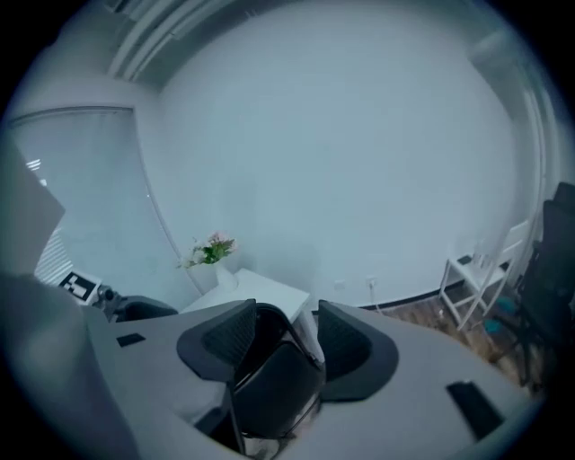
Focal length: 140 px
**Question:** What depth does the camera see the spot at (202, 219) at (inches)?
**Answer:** It's roughly 42.4 in from the lens.

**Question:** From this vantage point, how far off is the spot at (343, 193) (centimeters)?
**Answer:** Somewhere near 74.8 cm.

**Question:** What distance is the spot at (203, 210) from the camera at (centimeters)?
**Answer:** The depth is 103.6 cm.

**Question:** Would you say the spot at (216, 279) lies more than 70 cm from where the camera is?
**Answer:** Yes.

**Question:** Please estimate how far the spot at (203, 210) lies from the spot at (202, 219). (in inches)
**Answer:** Close to 3.5 in.

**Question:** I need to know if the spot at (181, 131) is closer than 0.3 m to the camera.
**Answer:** No.

